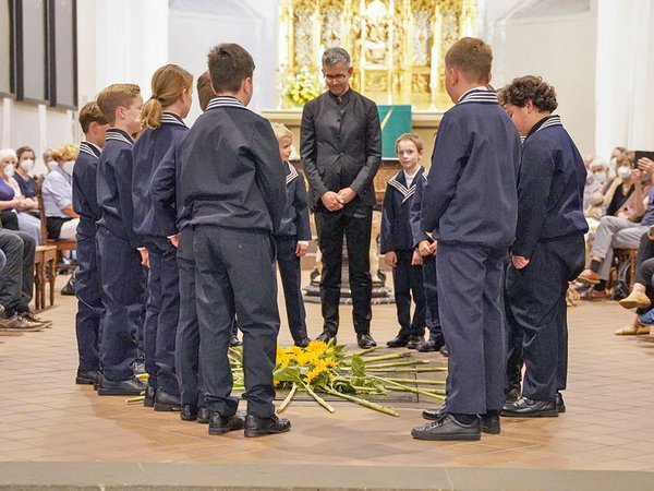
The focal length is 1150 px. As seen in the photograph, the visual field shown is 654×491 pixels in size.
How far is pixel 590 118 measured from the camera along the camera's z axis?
55.8 feet

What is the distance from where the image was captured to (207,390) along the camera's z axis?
16.8 feet

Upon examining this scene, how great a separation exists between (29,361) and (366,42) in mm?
10618

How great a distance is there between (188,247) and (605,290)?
24.2 ft

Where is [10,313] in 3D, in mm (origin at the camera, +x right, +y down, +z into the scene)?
(-2444, 526, 8859)

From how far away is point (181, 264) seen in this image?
17.3ft

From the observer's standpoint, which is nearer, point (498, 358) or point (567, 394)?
point (498, 358)

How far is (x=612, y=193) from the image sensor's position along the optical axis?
12.3 metres

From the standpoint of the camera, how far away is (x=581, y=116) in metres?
17.1

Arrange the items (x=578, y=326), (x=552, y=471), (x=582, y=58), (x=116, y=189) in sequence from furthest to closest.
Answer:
(x=582, y=58) → (x=578, y=326) → (x=116, y=189) → (x=552, y=471)

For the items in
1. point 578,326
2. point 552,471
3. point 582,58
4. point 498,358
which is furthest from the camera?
point 582,58

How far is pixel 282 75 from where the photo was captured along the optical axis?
55.3 feet

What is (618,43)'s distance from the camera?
54.4 ft

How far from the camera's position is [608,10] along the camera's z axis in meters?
16.7

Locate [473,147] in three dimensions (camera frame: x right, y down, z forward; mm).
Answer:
(630, -419, 4930)

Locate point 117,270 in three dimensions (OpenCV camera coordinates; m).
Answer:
(-1.11, 0.13, 6.07)

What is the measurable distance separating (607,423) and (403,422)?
0.97m

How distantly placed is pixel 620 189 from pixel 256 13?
8.03m

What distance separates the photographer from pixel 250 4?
59.9ft

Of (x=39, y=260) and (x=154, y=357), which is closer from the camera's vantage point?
(x=154, y=357)

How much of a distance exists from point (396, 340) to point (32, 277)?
3359mm

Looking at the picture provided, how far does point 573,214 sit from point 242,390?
197 cm
